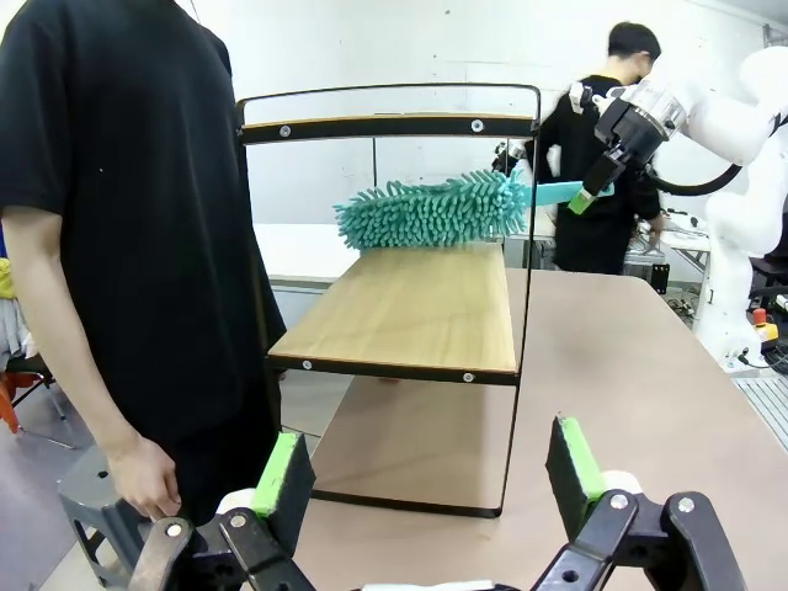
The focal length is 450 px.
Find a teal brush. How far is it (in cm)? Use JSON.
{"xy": [480, 206], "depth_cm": 64.0}
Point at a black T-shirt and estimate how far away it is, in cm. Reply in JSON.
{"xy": [118, 140], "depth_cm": 39.1}
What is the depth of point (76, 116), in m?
0.345
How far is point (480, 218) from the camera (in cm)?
64.7
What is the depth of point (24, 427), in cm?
162.2
